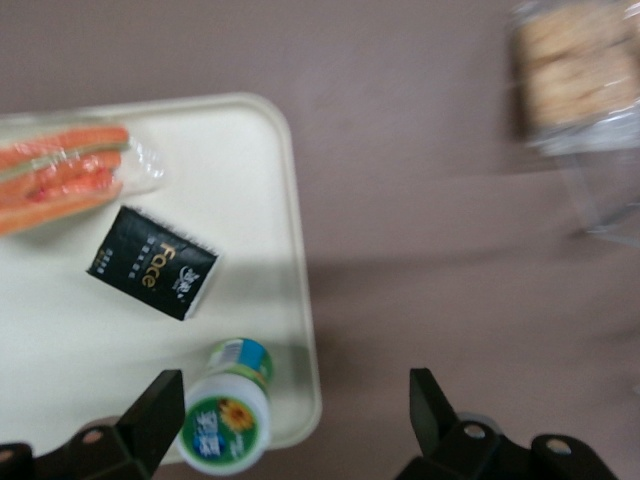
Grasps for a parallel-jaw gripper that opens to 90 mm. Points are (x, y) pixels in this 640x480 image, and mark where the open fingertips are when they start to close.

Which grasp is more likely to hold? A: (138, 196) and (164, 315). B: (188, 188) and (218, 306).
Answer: A

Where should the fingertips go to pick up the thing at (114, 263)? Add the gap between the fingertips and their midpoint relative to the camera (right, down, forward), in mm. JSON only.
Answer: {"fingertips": [[118, 297], [156, 192]], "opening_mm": 84, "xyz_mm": [-137, 4, 281]}

